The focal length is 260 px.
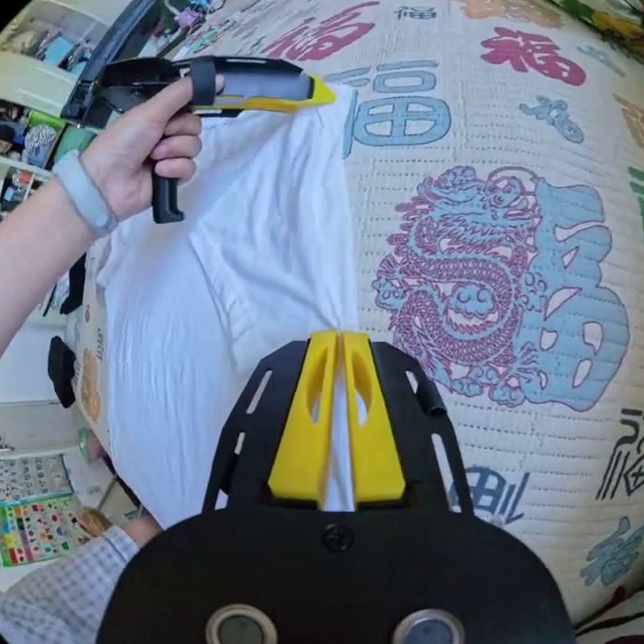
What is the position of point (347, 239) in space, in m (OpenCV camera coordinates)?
(0.018, -0.058, 0.177)

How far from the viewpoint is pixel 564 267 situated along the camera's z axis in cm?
11.3

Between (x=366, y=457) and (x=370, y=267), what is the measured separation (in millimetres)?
128

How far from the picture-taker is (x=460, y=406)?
5.31 inches

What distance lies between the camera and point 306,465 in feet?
0.203

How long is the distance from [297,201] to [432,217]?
10.9cm

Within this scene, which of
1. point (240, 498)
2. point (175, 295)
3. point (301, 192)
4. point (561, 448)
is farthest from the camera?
point (175, 295)

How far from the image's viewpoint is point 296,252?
0.196 meters

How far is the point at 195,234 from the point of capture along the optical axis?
0.859 feet

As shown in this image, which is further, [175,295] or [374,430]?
[175,295]

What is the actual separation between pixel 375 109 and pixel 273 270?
16.7cm

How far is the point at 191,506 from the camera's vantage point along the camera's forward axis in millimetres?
244

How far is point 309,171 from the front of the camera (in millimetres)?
199

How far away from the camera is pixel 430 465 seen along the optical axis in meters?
0.058

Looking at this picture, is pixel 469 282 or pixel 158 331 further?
pixel 158 331

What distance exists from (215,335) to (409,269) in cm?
17.7

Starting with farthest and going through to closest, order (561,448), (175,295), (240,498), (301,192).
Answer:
1. (175,295)
2. (301,192)
3. (561,448)
4. (240,498)

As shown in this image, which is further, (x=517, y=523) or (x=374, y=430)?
(x=517, y=523)

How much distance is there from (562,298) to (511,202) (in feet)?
0.224

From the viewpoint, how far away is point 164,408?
26.9cm

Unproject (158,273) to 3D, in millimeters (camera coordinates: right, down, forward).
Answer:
(-210, -65, 295)

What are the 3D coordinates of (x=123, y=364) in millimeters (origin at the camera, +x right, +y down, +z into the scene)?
(-319, 61, 341)

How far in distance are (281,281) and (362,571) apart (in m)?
0.187
